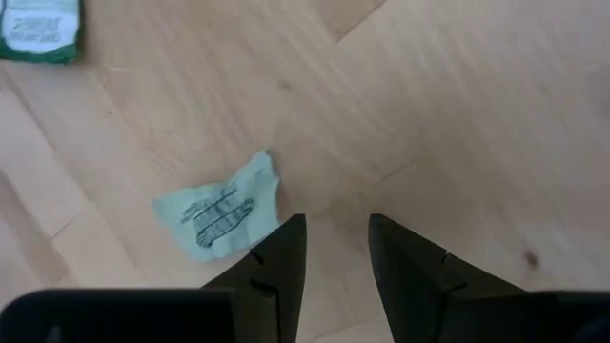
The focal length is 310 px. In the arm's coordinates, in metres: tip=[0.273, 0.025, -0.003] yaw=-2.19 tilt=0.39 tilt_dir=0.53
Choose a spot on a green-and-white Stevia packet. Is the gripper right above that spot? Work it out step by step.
Green-and-white Stevia packet: pixel (41, 22)
Spot straight below the gripper: (339, 221)
Error right in the picture ~ -0.132 m
Error up in the picture ~ 0.078 m
Picture right, in the arm's axes = (cos(yaw), sin(yaw)) = (cos(-2.19), sin(-2.19)) = (-0.580, -0.814)
Picture up, in the arm's axes = (-sin(yaw), cos(yaw)) = (0.814, -0.580)
Move = error right * picture right + error up * picture up = -0.132 * (-0.580, -0.814) + 0.078 * (0.814, -0.580) = (0.140, 0.062) m
Target = tip + move = (0.273, 0.025) + (0.140, 0.062) = (0.413, 0.087) m
Distance to move = sqrt(0.140**2 + 0.062**2) = 0.153 m
Lined up (within 0.02 m)? 0.153 >= 0.02, so no
